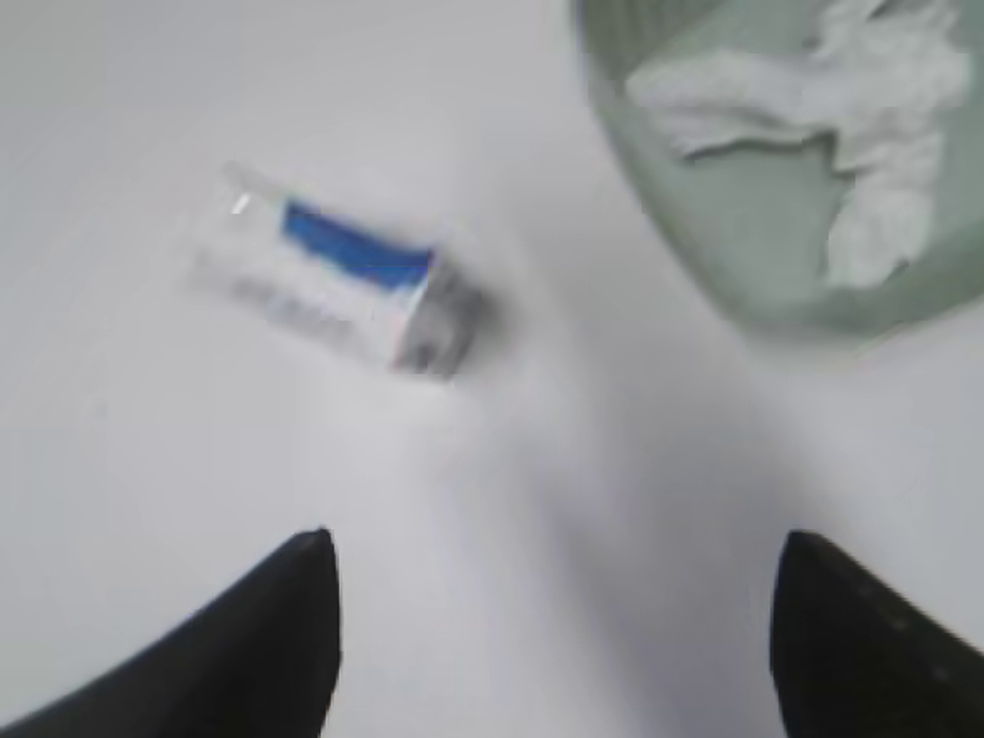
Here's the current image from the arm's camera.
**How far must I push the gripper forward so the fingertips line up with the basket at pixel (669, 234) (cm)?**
23.7 cm

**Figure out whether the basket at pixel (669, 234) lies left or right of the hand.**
right

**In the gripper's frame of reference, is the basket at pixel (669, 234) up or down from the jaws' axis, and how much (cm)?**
0.4 cm up

